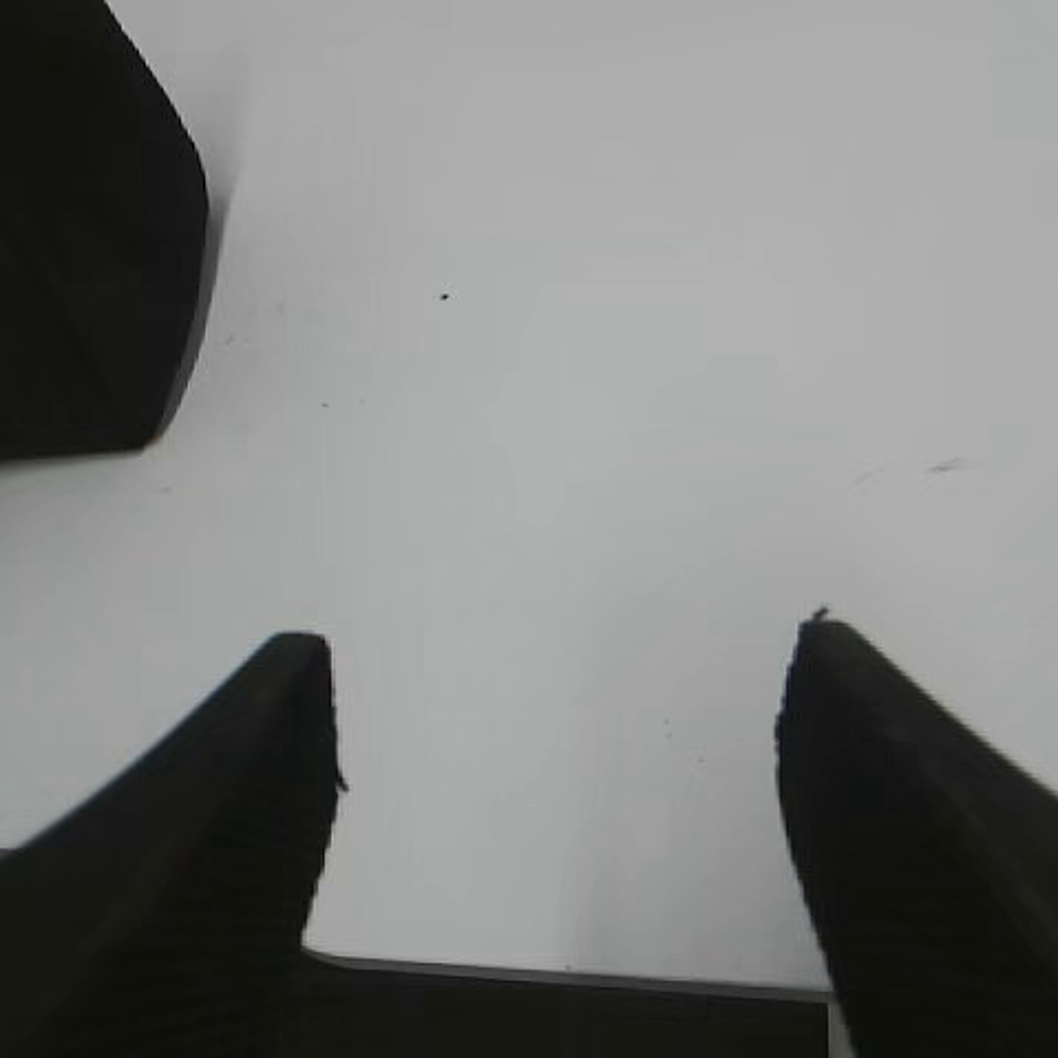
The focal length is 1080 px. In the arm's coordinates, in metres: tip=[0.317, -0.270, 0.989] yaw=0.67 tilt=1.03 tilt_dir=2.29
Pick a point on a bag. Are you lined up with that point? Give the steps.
Bag: at (14, 221)
Spot straight below the gripper: (616, 1027)
Offset right in the picture ≈ -0.180 m
Offset up in the picture ≈ 0.223 m
Picture right, in the arm's axes = (cos(yaw), sin(yaw)) = (cos(0.67), sin(0.67)) = (0.784, 0.621)
Picture up, in the arm's axes = (-sin(yaw), cos(yaw)) = (-0.621, 0.784)
Move = offset right × picture right + offset up × picture up = -0.180 × (0.784, 0.621) + 0.223 × (-0.621, 0.784) = (-0.280, 0.063) m
Target = tip + move = (0.317, -0.270) + (-0.280, 0.063) = (0.037, -0.207) m
Length of the move = √((-0.280)² + 0.063²) = 0.287 m
Lined up (within 0.02 m)? 0.287 ≥ 0.02, so no
